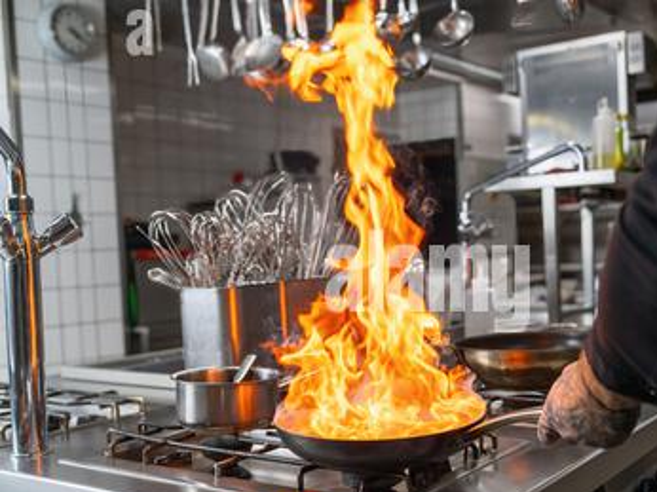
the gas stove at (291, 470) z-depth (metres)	2.03
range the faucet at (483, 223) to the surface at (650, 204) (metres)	1.90
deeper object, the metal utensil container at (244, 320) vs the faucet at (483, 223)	faucet
